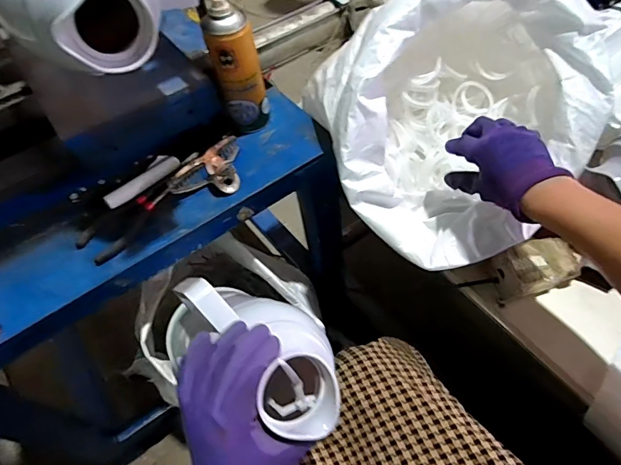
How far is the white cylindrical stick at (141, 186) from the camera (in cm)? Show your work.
Opposite edges: (106, 205), (177, 158)
Physical size ~ 12.3 cm
Size in pixels = sqrt((177 - 106)**2 + (205 - 158)**2) = 85 px
Focal length ~ 420 px
Distance from the camera = focal length * physical size / size in pixels = 420 * 12.3 / 85 = 60.8 cm
